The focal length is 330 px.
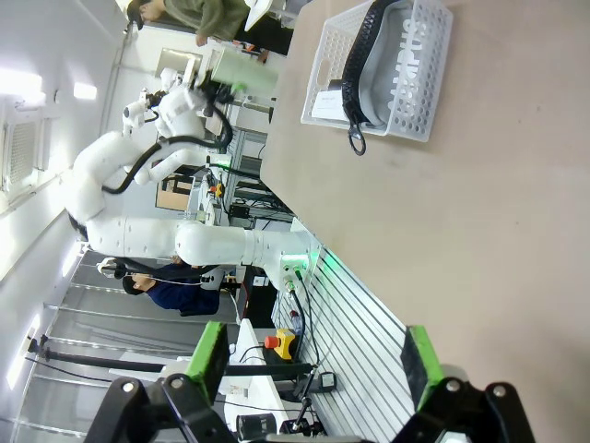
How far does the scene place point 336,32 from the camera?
567 millimetres

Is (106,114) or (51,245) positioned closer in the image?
(51,245)

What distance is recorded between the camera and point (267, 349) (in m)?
1.036

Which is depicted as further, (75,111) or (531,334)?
(75,111)

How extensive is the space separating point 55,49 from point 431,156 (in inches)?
129.88

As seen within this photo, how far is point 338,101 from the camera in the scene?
47.6 centimetres

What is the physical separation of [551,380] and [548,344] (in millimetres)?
34

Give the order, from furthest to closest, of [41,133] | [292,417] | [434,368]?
[41,133]
[292,417]
[434,368]

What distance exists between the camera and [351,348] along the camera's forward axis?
0.735m

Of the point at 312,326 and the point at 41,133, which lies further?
the point at 41,133

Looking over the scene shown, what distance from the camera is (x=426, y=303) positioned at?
0.375 metres

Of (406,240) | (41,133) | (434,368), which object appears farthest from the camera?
(41,133)

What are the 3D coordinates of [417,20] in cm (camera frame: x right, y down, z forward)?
(14.6, -24.9, 32.8)

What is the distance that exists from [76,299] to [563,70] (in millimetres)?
4208

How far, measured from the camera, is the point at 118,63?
3.834m

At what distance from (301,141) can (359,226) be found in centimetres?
34.3

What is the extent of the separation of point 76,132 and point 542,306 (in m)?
4.118

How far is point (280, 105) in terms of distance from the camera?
0.978 m

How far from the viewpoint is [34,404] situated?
2.016 meters

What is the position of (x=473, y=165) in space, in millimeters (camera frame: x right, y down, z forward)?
(196, -69, 328)

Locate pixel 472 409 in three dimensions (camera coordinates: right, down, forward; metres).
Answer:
(0.055, 0.056, 0.083)

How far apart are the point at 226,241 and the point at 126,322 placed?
3.079 metres

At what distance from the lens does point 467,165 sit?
33.5cm
